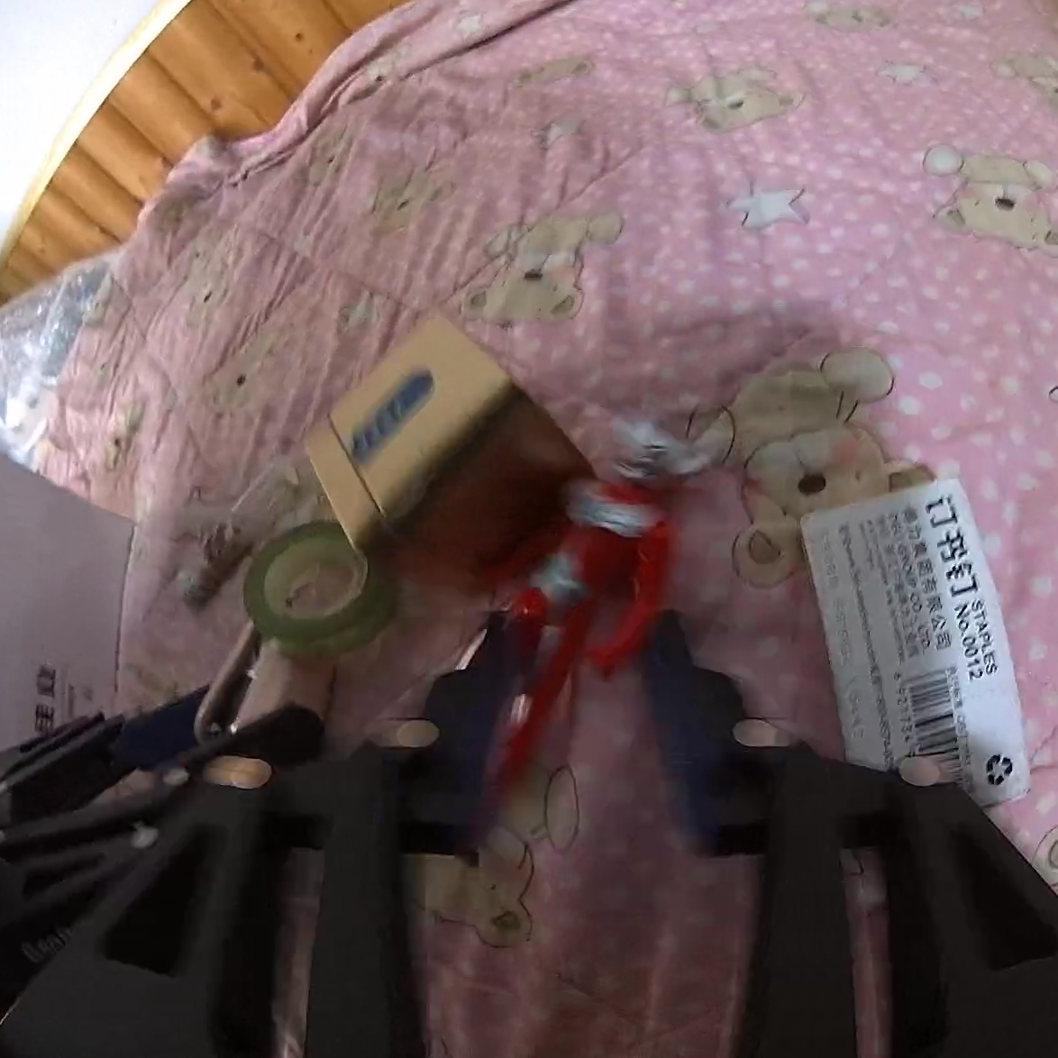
I need to know which is nearer the camera, the box located at (441,466) or the soft pink quilt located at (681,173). Format: JSON
Answer:
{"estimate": "box"}
Confirm or deny: the box located at (441,466) is wider than 0.92 inches. Format: JSON
Answer:
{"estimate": true}
The box located at (441,466) and the soft pink quilt located at (681,173): distance in inches? Format: JSON
Answer:
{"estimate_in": 6.1}
